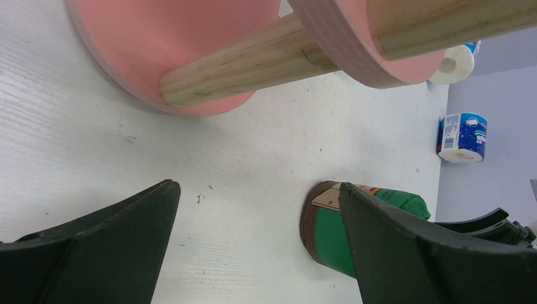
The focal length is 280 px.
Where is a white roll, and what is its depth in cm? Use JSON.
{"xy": [455, 69], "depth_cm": 64.7}
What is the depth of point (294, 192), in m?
0.355
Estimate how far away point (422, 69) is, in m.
0.120
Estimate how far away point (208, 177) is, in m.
0.269
